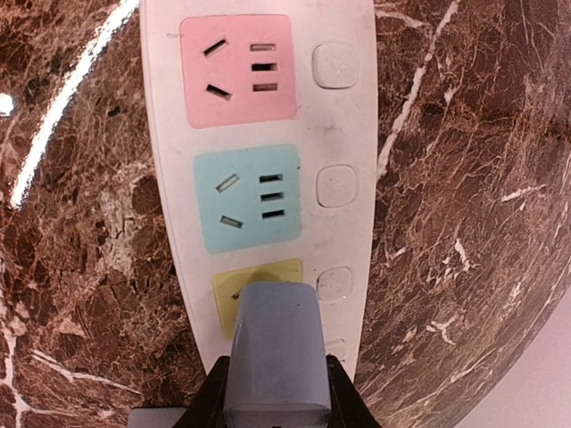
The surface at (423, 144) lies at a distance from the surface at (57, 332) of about 21.8 cm.
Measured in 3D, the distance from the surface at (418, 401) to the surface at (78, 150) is 36.6 cm.
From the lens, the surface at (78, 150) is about 10.2 cm away.
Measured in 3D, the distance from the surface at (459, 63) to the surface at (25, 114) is 21.3 cm.
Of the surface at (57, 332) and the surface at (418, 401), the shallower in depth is the surface at (57, 332).
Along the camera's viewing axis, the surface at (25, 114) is 8.9 cm out.
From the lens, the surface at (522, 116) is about 16.7 cm away.
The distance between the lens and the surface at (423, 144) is 14.7 cm.
